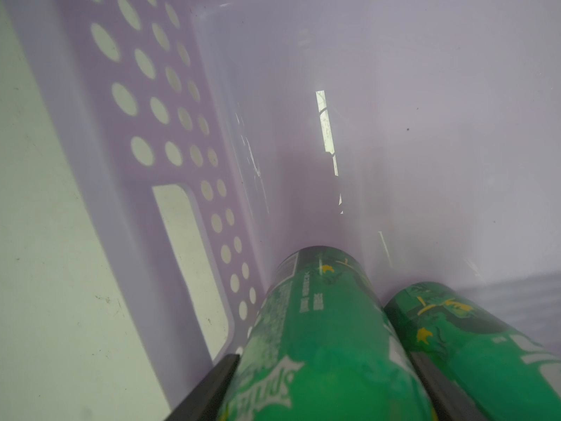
Q: What's the depth of the green Sprite can at (320,310) in this frame?
a: 0.16 metres b: 0.08 metres
A: b
Q: What's the camera's distance to pixel (255,205)?
a: 0.08 metres b: 0.15 metres
A: b
Q: Give the depth of pixel (140,383) relative to the camera.
a: 0.19 metres b: 0.40 metres
A: a
Q: From where this photo was taken, how far away is pixel (265,305)?
a: 0.22 metres b: 0.10 metres
A: b
Q: I want to know how far pixel (553,68) is from the camera.
a: 0.07 metres b: 0.20 metres c: 0.12 metres
A: c
Q: I'd like the distance from the camera to pixel (50,201).
a: 0.17 metres b: 0.09 metres
A: a
Q: Work out how far pixel (107,372) is from the camera's viewpoint.
a: 0.42 metres b: 0.04 metres c: 0.09 metres d: 0.19 metres
A: d
